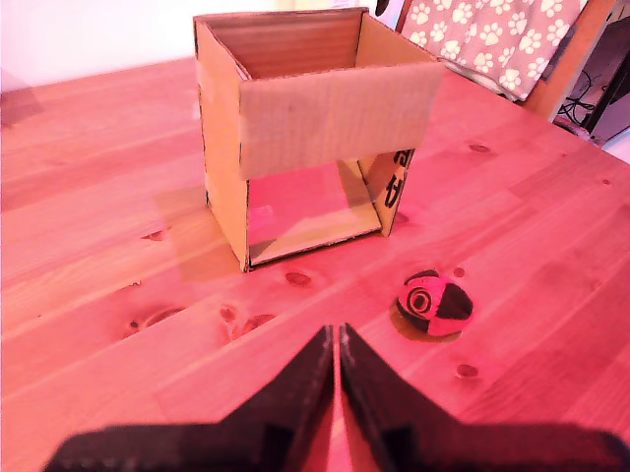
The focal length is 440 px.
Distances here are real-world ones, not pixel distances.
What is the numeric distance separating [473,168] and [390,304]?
0.802ft

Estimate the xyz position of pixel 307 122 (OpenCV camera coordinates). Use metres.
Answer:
(-0.007, -0.080, 0.300)

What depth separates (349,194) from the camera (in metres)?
0.44

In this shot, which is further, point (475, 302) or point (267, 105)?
point (475, 302)

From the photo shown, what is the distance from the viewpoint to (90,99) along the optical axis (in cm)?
55.6

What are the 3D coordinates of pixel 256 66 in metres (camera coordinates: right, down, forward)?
(-0.050, -0.141, 0.362)

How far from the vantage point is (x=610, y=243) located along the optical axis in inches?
17.97

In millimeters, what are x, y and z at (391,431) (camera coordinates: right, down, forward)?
(11, 29, 67)

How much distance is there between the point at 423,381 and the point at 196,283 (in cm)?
19.5

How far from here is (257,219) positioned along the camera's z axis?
416 mm

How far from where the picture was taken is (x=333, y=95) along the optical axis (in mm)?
294

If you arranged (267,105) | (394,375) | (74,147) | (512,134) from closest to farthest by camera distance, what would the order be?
(394,375) → (267,105) → (74,147) → (512,134)

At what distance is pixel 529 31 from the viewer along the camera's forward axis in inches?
25.87

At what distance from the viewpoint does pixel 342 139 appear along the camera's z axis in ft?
1.06

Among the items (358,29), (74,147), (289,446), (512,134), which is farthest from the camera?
(512,134)

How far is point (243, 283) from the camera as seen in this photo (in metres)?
0.37

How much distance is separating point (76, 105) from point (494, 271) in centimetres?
51.4

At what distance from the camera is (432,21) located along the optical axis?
77.6cm

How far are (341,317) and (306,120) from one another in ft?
0.52

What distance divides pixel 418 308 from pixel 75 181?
1.158 ft

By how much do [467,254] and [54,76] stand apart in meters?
0.56

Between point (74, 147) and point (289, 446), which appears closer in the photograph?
point (289, 446)

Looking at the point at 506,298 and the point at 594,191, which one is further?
the point at 594,191
